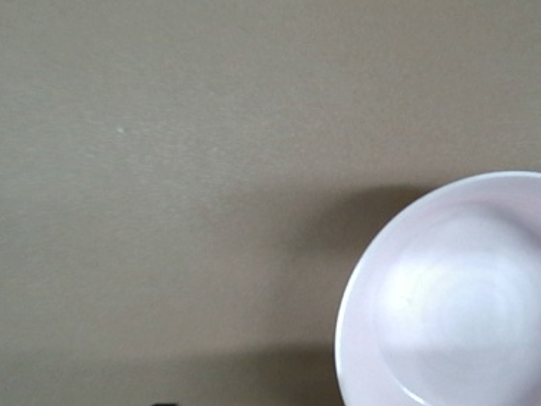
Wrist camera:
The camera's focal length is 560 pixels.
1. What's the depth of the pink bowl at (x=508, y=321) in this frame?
22.4 cm.
